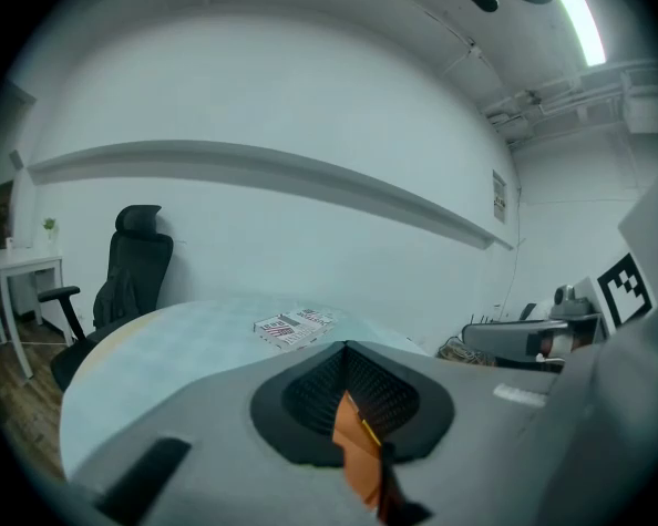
Looking at this photo, what's the depth of the spot at pixel <387, 186>? Roughly is fine. Answer: 36 inches.
which is nearer, the spot at pixel <277, 328> or the spot at pixel <248, 200> Answer: The spot at pixel <277, 328>.
how much further back is the spot at pixel <343, 174> compared to the spot at pixel <245, 127>
Roughly is fine. Answer: 9 inches.
please estimate depth for the spot at pixel <469, 169>
Roughly is fine. Answer: 43 inches.
What's the depth to the spot at pixel <361, 204>? Roughly is fine. Answer: 40 inches.
